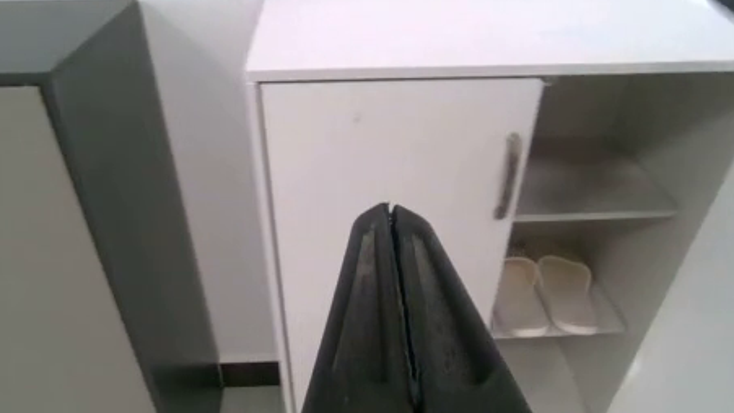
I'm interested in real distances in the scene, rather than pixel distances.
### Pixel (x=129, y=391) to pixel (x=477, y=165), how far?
509 mm

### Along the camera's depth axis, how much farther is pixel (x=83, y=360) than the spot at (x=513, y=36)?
93 mm

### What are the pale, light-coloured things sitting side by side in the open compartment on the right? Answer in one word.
Slippers

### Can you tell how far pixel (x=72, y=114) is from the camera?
481 mm

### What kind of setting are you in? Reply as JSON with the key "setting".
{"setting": "indoors"}

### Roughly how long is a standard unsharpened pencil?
About 19 cm

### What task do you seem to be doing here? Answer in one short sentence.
I seem to be approaching a cabinet, perhaps to slide its door.

